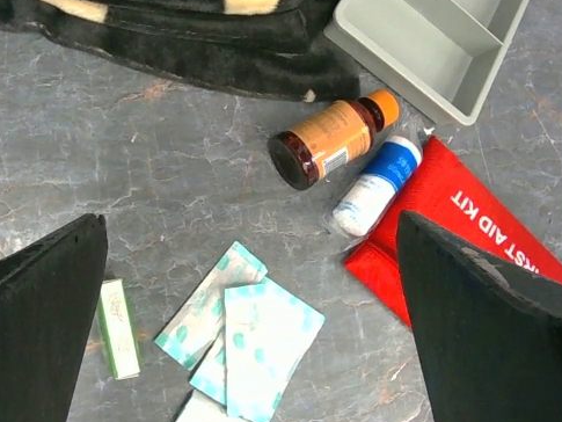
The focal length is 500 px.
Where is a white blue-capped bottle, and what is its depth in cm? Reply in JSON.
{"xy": [389, 169], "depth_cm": 37.6}
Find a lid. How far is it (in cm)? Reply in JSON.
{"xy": [382, 97], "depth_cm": 37.7}
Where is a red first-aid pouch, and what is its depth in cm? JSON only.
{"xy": [444, 193], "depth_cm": 39.8}
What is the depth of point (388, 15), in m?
0.427
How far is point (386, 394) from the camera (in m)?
0.377
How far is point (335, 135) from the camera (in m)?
0.351
